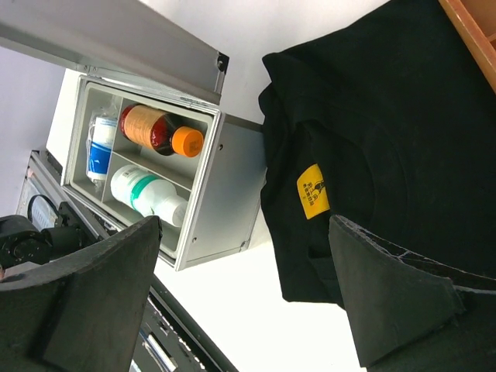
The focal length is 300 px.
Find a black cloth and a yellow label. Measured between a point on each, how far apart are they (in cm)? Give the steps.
Black cloth: at (384, 101), depth ≈ 26.7 cm
Yellow label: at (311, 185), depth ≈ 29.2 cm
Gap in the image plane ≈ 9.7 cm
Depth gap = 29.2 − 26.7 = 2.5 cm
Total distance = √(gap in the image plane² + depth gap²) = √(9.7² + 2.5²) = 10.0 cm
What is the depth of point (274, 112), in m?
0.33
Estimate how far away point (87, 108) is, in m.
0.40
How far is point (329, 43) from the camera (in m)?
0.30
